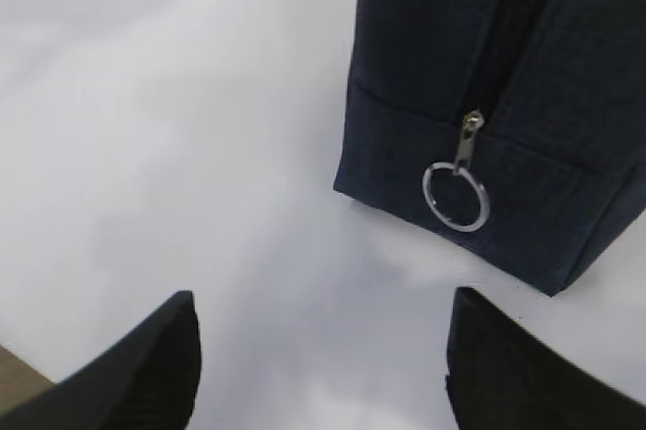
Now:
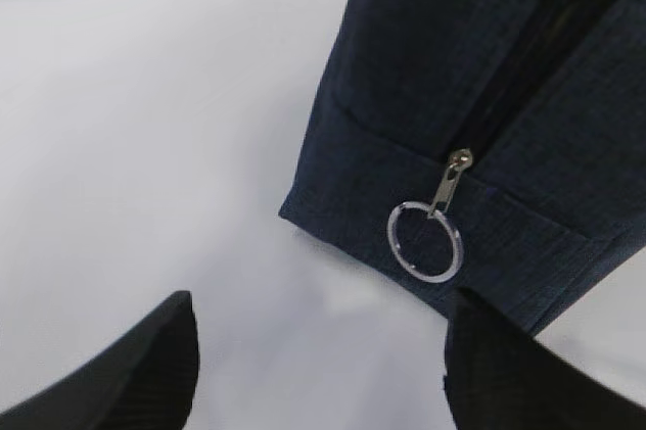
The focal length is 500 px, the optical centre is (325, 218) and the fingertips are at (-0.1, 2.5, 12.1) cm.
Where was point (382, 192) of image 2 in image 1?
[412, 157]
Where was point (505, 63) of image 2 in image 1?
[492, 33]
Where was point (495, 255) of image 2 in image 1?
[522, 201]
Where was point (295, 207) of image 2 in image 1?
[345, 181]
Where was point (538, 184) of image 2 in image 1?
[543, 133]
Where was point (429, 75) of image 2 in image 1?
[431, 51]
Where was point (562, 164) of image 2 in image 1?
[560, 113]
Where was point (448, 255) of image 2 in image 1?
[477, 206]
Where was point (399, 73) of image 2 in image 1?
[405, 54]
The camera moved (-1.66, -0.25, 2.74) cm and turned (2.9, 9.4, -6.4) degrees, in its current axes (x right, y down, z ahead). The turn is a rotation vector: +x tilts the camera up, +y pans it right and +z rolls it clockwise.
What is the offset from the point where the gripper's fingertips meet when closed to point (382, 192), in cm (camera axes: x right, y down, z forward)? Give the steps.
Same point in image 1: (412, 157)
Lens distortion: small
Without the rotation = (412, 157) rotated by (-2.9, -9.4, 6.4) degrees = (334, 189)
Disparity in x = 334 - 382 = -48 px
Pixels from centre = 334 - 325 = 9 px
Depth = (focal length · move right - pixels from centre · move ahead) / disparity = (500 · (-1.66) - 9 · 2.74) / (-48) = (-830 - 24.66) / (-48) = -854.66 / (-48) = 17.8 cm
Right of the camera = (x - centre x) · depth / focal length = (382 - 325) · 17.8 / 500 = 2.0 cm
Down from the camera = (y - centre y) · depth / focal length = (192 - 218) · 17.8 / 500 = -0.9 cm
Offset = (right, down, depth) - fingertips = (2.0, -0.9, 17.8) - (-0.1, 2.5, 12.1) = (2.1, -3.4, 5.7) cm
Between the fingers? no
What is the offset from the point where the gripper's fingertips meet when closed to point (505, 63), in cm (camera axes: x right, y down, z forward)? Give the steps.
Same point in image 1: (492, 33)
Lens distortion: small
Without the rotation = (492, 33) rotated by (-2.9, -9.4, 6.4) degrees = (420, 82)
Disparity in x = 420 - 505 = -85 px
Pixels from centre = 420 - 325 = 95 px
Depth = (focal length · move right - pixels from centre · move ahead) / disparity = (500 · (-1.66) - 95 · 2.74) / (-85) = (-830 - 260.3) / (-85) = -1090.3 / (-85) = 12.8 cm
Right of the camera = (x - centre x) · depth / focal length = (505 - 325) · 12.8 / 500 = 4.6 cm
Down from the camera = (y - centre y) · depth / focal length = (63 - 218) · 12.8 / 500 = -4.0 cm
Offset = (right, down, depth) - fingertips = (4.6, -4.0, 12.8) - (-0.1, 2.5, 12.1) = (4.7, -6.5, 0.7) cm
Between the fingers? no
